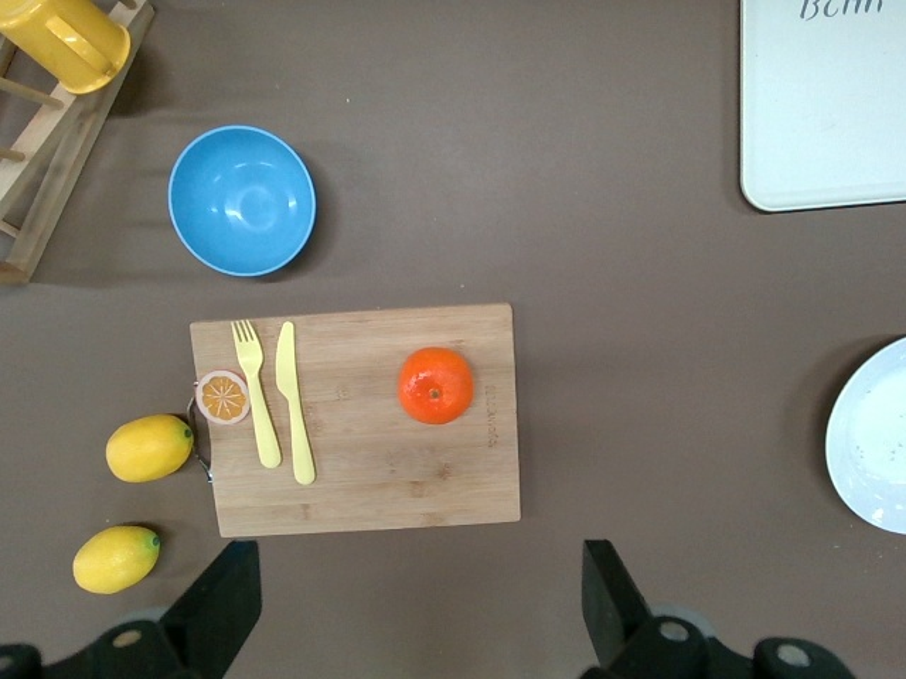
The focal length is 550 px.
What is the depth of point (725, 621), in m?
0.630
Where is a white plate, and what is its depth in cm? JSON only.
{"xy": [867, 427], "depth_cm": 58.8}
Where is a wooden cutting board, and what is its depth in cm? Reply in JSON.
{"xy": [391, 470], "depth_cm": 58.5}
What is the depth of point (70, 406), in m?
0.585
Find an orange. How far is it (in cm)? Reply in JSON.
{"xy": [435, 388], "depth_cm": 51.2}
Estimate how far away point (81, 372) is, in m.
0.578
